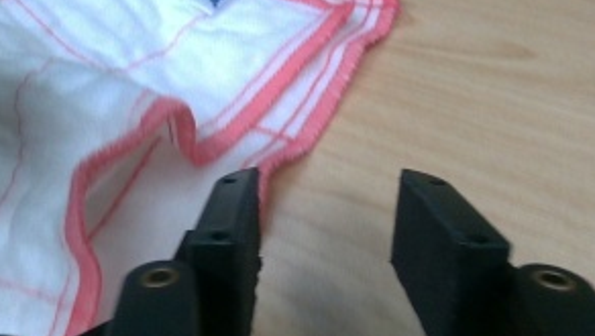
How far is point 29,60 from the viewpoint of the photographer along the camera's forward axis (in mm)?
145

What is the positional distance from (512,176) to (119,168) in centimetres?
12.9

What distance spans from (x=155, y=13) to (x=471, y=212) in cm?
14.7

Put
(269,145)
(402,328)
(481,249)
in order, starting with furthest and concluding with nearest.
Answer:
(269,145) → (402,328) → (481,249)

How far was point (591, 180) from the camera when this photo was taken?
14.9 cm

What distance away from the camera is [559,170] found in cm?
15.1

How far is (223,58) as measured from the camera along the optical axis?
0.557ft

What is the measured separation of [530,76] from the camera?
177 millimetres

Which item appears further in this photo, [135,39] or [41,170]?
[135,39]

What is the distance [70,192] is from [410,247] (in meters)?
0.095

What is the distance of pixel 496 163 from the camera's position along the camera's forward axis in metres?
0.152

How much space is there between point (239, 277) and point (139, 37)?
0.128 meters

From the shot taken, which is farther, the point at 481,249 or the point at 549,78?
the point at 549,78

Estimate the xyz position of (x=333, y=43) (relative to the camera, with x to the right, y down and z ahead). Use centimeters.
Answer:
(1.4, -5.0, 18.1)

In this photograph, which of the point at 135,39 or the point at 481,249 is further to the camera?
the point at 135,39

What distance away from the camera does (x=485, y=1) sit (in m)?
0.205

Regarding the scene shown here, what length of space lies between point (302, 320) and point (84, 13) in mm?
139

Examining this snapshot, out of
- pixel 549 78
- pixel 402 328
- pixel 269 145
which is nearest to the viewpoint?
pixel 402 328

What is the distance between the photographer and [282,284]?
0.127 meters

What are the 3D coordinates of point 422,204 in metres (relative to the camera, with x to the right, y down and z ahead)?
(0.024, 0.007, 0.084)

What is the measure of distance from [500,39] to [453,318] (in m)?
0.153

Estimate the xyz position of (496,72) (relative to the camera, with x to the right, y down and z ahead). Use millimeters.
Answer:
(78, -38, 178)

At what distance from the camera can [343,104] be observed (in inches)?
6.61
